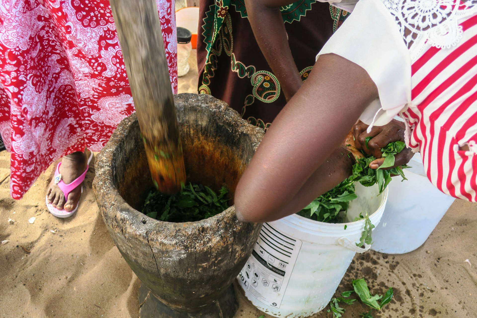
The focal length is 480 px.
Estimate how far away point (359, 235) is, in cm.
103.2
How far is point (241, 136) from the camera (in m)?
1.03
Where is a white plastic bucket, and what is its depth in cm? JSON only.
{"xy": [410, 212], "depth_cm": 125.2}
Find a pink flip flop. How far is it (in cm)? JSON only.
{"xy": [66, 190], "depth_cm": 138.0}
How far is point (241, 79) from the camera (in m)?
1.28
